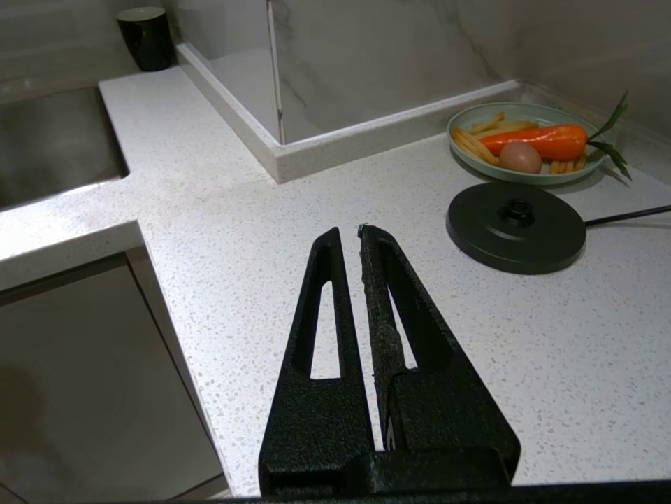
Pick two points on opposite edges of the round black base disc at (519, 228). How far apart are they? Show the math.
Actual size ≈ 13.6 cm
Edges: (446, 219), (585, 237)
Apparent size = √((585 - 446)² + (237 - 219)²) = 140 px
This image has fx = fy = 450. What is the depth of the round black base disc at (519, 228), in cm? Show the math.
Distance from the camera = focal length × actual size / apparent size = 450 × 13.6 / 140 = 43.7 cm
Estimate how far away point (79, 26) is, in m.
0.852
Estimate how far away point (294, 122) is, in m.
0.539
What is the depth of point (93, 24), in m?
0.861
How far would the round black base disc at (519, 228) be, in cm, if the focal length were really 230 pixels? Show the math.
Distance from the camera = focal length × actual size / apparent size = 230 × 13.6 / 140 = 22.3 cm
